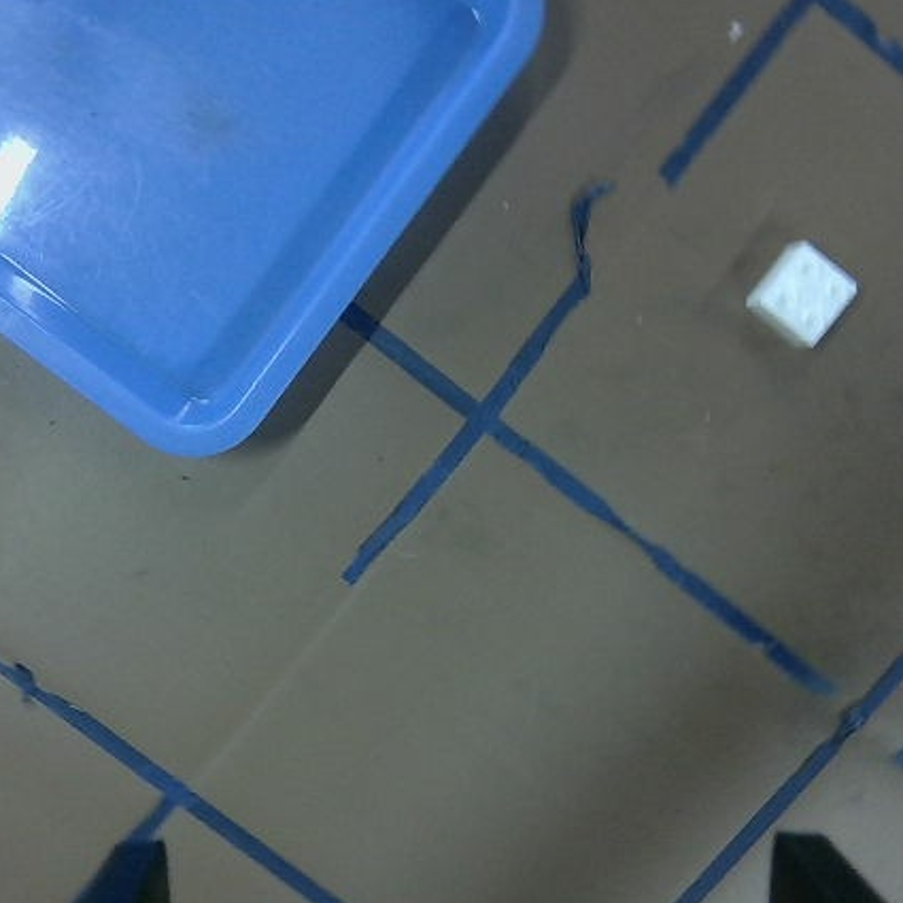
fingertips to the tray at (158, 185), forward component along the gripper's pointing direction only?
A: 49.9cm B: 18.9cm C: 81.1cm D: 30.7cm
D
Tell me how to nudge the arm so it's aiming right at the tray at (158, 185).
A: right: 12.0cm and down: 17.6cm B: left: 12.0cm and down: 17.6cm C: left: 12.0cm and up: 17.6cm D: right: 12.0cm and up: 17.6cm
C
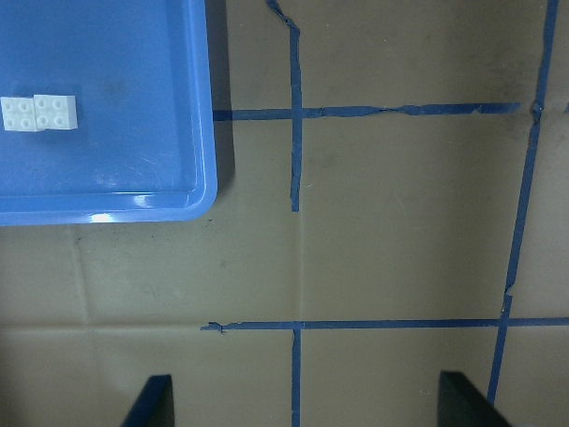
fingertips to the block at (55, 110), forward component along the gripper's pointing direction only?
A: 47.0cm B: 81.0cm C: 27.2cm
C
Tell me how to nudge the arm so it's aiming right at the block at (55, 110).
A: right: 22.1cm and up: 14.5cm B: right: 22.1cm and down: 14.5cm C: left: 22.1cm and down: 14.5cm D: left: 22.1cm and up: 14.5cm
D
